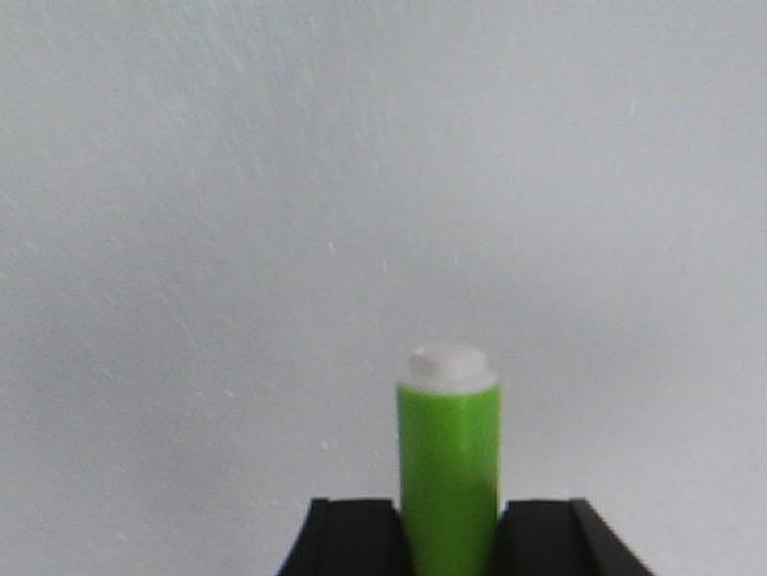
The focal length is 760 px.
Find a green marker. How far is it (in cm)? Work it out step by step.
Position in the image: (447, 396)
Endpoints: (411, 545), (492, 544)
Apparent size = sqrt((492 - 411)^2 + (545 - 544)^2) = 81 px
Physical size ≈ 1.1 cm
Distance = focal length * physical size / apparent size = 760 * 1.1 / 81 = 10.3 cm
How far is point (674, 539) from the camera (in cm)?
18.7
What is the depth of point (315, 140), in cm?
18.2
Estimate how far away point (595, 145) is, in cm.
18.4
